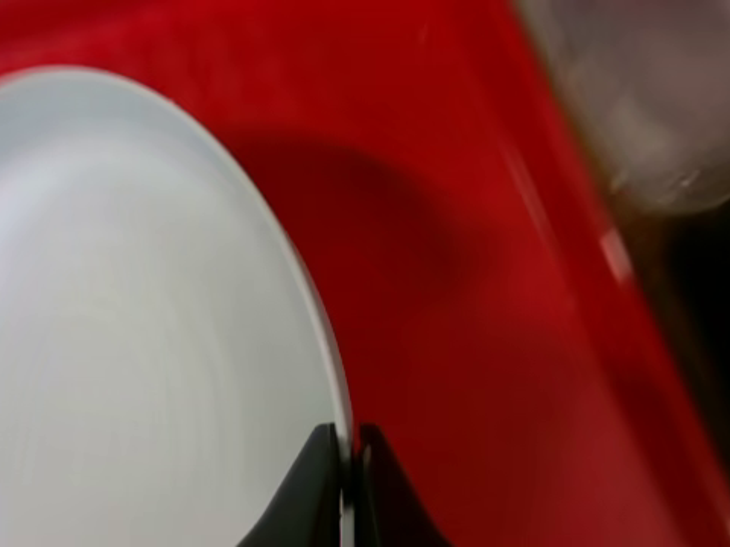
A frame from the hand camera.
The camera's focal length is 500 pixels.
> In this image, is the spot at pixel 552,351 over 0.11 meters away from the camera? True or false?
true
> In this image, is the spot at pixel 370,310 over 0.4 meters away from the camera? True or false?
false
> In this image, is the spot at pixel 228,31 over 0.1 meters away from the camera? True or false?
true
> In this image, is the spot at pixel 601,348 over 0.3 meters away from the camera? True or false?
false
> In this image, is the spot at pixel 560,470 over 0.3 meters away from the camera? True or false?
false
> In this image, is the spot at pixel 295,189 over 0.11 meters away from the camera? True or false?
true
